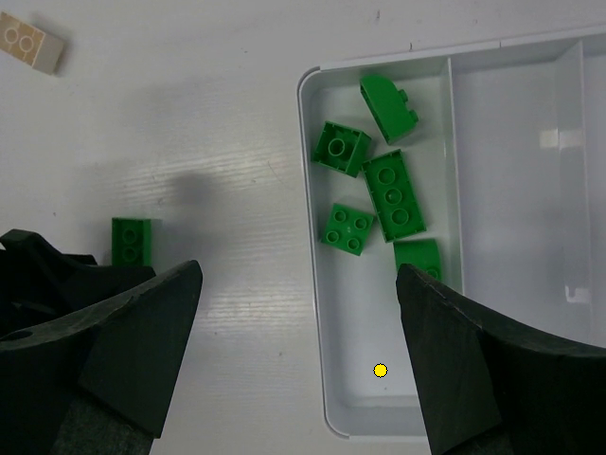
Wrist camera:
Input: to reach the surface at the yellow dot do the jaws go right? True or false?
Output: True
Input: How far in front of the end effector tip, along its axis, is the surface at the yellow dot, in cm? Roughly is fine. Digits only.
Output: 2
